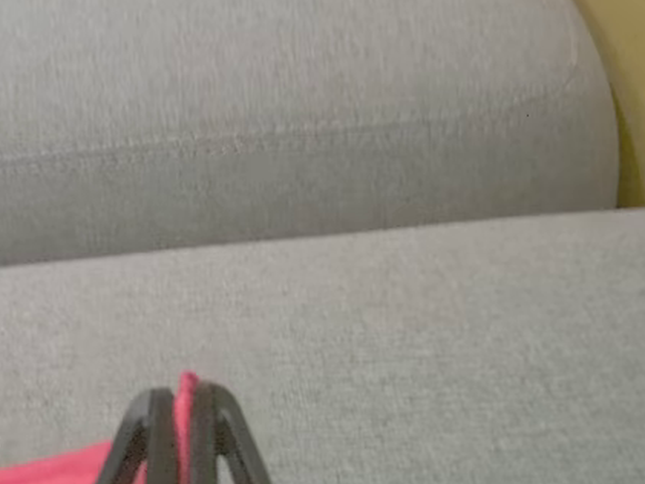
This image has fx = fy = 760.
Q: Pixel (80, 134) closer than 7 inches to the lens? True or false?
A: false
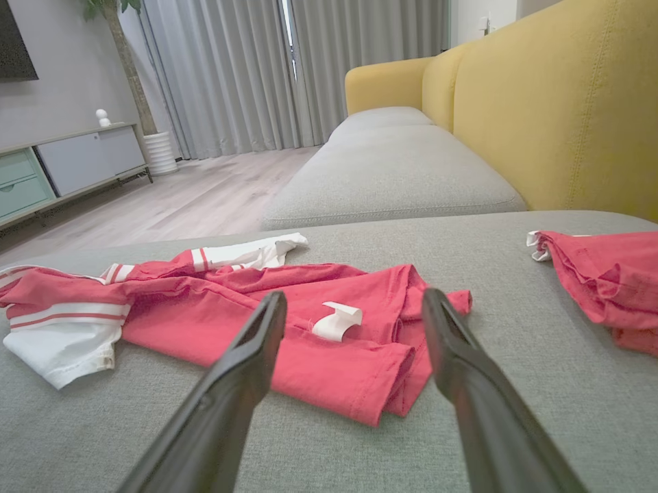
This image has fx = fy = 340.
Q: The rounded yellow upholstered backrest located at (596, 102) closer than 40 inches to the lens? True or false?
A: true
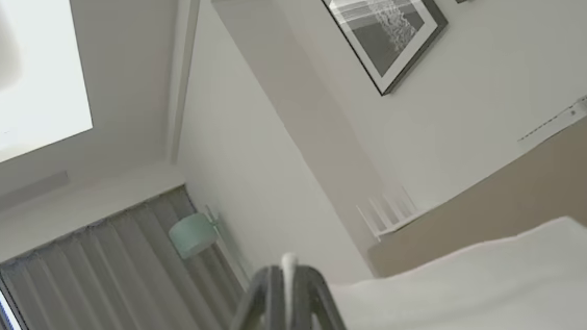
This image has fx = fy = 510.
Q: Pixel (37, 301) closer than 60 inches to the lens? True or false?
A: false
